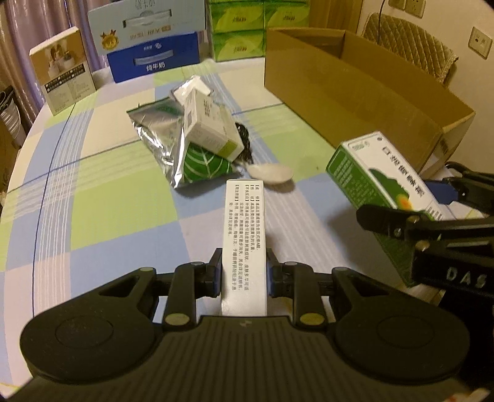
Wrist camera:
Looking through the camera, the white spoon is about 11 inches away.
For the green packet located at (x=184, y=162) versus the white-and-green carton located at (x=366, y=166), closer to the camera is the white-and-green carton.
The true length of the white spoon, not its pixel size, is 2 inches.
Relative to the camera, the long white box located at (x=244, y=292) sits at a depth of 5 inches.
